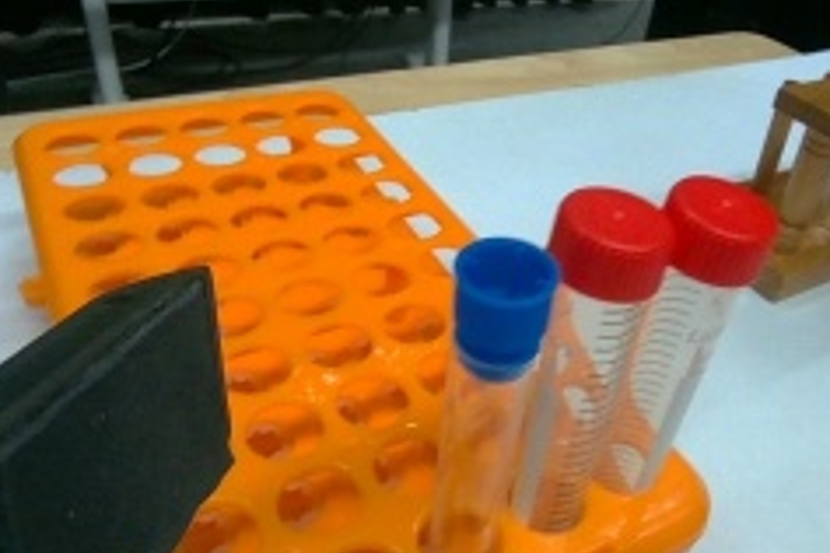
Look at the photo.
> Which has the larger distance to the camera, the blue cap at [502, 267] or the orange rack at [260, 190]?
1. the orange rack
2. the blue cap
1
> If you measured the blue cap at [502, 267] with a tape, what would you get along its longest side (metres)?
0.022 m
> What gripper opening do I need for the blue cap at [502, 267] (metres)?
0.014 m
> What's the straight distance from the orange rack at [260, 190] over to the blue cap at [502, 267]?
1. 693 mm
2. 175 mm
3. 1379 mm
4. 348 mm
2
